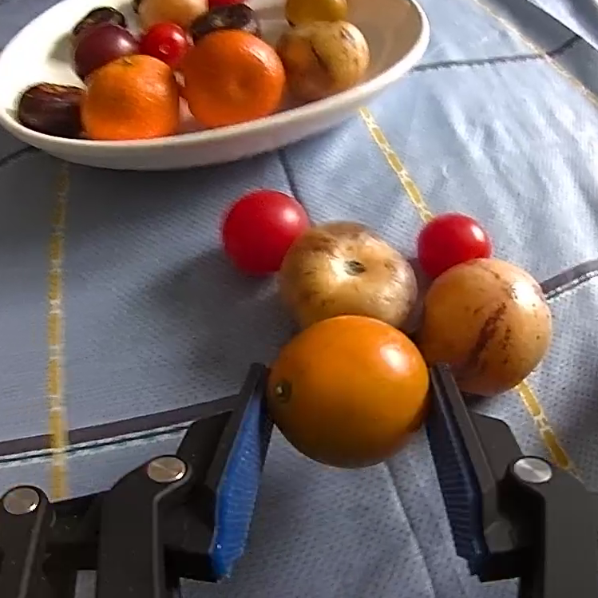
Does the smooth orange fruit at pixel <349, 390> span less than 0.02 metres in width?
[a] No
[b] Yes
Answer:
a
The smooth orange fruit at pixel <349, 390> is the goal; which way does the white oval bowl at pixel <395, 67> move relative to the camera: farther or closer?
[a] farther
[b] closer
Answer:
b
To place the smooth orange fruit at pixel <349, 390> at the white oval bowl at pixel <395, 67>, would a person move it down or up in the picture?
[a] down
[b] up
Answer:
b
